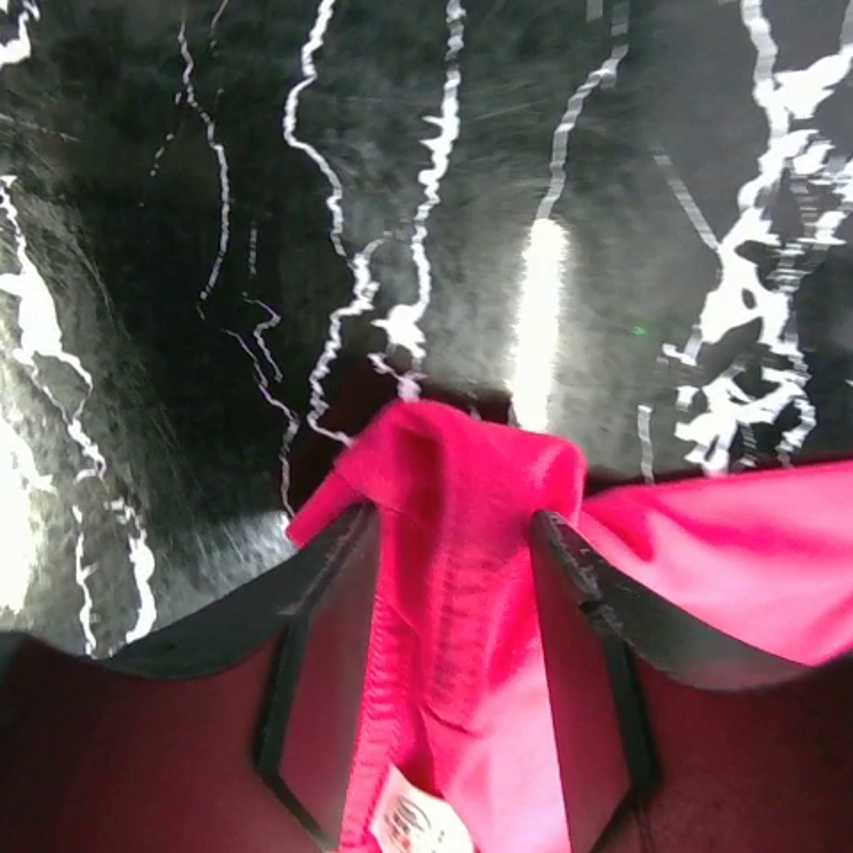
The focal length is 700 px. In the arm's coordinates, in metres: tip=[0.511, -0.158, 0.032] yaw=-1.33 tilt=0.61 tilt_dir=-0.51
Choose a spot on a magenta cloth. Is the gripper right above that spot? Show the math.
Magenta cloth: pixel (789, 558)
Spot straight below the gripper: (454, 522)
Error right in the picture ≈ 0.120 m
Error up in the picture ≈ -0.048 m
Picture right, in the arm's axes = (cos(yaw), sin(yaw)) = (cos(-1.33), sin(-1.33)) = (0.238, -0.971)
Picture up, in the arm's axes = (-sin(yaw), cos(yaw)) = (0.971, 0.238)
Move = error right * picture right + error up * picture up = 0.120 * (0.238, -0.971) + (-0.048) * (0.971, 0.238) = (-0.018, -0.128) m
Goal = tip + move = (0.511, -0.158) + (-0.018, -0.128) = (0.493, -0.286) m
Distance to move = sqrt((-0.018)^2 + (-0.128)^2) = 0.129 m
Lined up (within 0.02 m)? 0.129 >= 0.02, so no
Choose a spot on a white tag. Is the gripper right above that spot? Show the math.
White tag: pixel (414, 821)
Spot straight below the gripper: (454, 522)
Error right in the picture ≈ -0.013 m
Error up in the picture ≈ -0.084 m
Picture right, in the arm's axes = (cos(yaw), sin(yaw)) = (cos(-1.33), sin(-1.33)) = (0.238, -0.971)
Picture up, in the arm's axes = (-sin(yaw), cos(yaw)) = (0.971, 0.238)
Move = error right * picture right + error up * picture up = -0.013 * (0.238, -0.971) + (-0.084) * (0.971, 0.238) = (-0.085, -0.007) m
Goal = tip + move = (0.511, -0.158) + (-0.085, -0.007) = (0.426, -0.165) m
Distance to move = sqrt((-0.085)^2 + (-0.007)^2) = 0.085 m
Lined up (within 0.02 m)? 0.085 >= 0.02, so no
